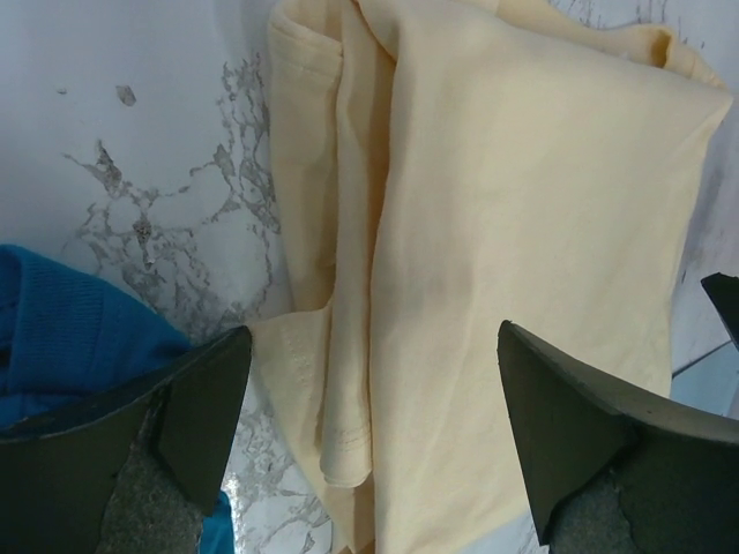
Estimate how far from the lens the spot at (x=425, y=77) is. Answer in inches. 4.9 inches
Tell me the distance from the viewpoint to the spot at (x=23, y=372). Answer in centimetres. 10.1 centimetres
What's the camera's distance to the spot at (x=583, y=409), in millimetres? 87 millimetres
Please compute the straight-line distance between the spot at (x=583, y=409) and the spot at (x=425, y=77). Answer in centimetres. 9.2 centimetres
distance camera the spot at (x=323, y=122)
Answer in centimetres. 13.5 centimetres
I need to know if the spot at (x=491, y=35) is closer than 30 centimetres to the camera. yes
